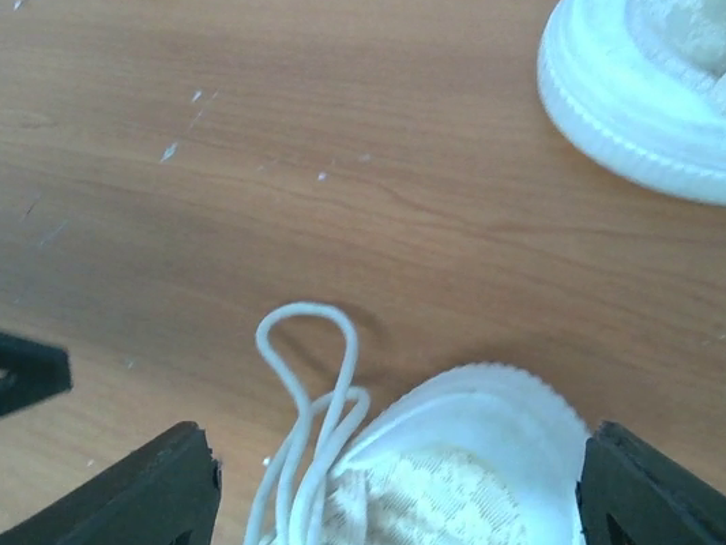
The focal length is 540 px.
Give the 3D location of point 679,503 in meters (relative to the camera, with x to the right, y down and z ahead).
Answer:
(0.037, 0.027, 0.061)

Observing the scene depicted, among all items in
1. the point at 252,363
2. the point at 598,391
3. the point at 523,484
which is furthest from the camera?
the point at 252,363

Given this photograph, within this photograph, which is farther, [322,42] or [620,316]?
[322,42]

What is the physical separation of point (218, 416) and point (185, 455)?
0.592 feet

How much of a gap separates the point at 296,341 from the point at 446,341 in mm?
71

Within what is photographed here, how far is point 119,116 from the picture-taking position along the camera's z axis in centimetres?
33.8

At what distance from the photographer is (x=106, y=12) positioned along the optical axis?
0.375 meters

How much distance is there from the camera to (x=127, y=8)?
370 mm

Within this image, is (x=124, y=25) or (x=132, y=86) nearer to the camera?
(x=132, y=86)

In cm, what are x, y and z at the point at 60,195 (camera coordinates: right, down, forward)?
(-18.4, -4.7, 33.1)

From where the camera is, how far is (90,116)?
0.346 meters

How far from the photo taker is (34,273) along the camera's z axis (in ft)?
1.040

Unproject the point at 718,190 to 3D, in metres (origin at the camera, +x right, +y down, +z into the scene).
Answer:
(0.140, -0.032, 0.201)

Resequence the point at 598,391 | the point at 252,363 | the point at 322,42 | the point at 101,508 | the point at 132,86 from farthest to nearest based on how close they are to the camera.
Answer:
the point at 132,86 > the point at 322,42 > the point at 252,363 > the point at 598,391 > the point at 101,508

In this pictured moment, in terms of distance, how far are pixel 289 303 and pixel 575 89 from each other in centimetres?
15.9

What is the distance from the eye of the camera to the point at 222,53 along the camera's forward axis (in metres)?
0.328

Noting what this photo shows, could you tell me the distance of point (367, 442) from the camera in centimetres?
18.4

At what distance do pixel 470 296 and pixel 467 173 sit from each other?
0.061 m

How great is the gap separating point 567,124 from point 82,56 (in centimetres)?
32.5

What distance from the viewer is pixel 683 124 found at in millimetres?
187

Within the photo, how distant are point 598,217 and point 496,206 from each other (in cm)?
4.5

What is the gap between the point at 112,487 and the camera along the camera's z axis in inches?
2.68

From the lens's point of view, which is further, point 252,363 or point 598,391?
point 252,363
